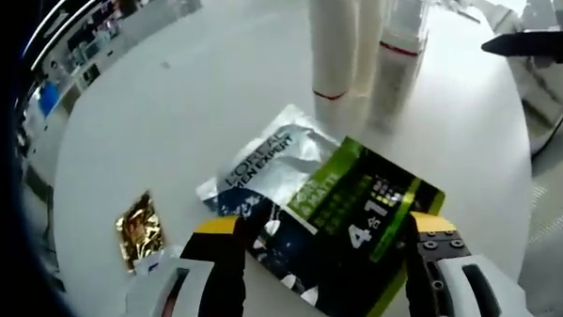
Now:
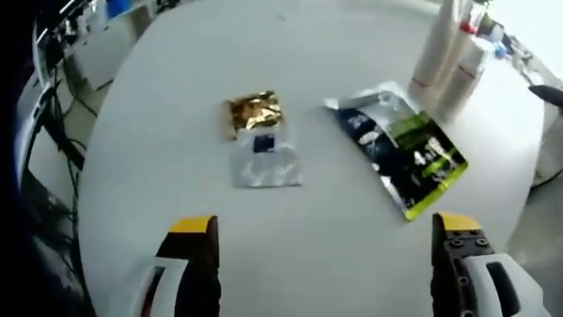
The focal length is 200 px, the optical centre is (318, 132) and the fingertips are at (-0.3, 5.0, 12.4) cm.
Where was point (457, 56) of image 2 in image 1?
[375, 29]
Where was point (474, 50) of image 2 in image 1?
[402, 6]
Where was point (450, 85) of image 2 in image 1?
[379, 76]
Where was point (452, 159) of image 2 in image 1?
[416, 200]
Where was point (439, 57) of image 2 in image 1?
[344, 41]
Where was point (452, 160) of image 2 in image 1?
[416, 202]
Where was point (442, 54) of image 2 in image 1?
[347, 32]
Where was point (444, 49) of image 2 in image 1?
[347, 23]
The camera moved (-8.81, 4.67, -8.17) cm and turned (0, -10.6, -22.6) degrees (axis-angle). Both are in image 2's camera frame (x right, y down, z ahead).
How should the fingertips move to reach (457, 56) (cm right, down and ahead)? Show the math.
Same point in image 1: (375, 29)
Lens distortion: too large to triangulate
Depth ≈ 20.0 cm
Right of the camera ≈ 18.0 cm
Down from the camera ≈ -9.8 cm
From the fingertips = (right, down, depth) - fingertips = (18.0, -9.8, 20.0) - (-0.3, 5.0, 12.4) = (18.3, -14.8, 7.6) cm
Would the fingertips close on that exact spot? no
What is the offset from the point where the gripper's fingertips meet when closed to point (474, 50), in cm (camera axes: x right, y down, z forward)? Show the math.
Same point in image 1: (402, 6)
Lens distortion: too large to triangulate
Depth ≈ 16.1 cm
Right of the camera ≈ 17.6 cm
Down from the camera ≈ -9.3 cm
From the fingertips = (right, down, depth) - fingertips = (17.6, -9.3, 16.1) - (-0.3, 5.0, 12.4) = (17.9, -14.3, 3.7) cm
Would the fingertips close on that exact spot? no
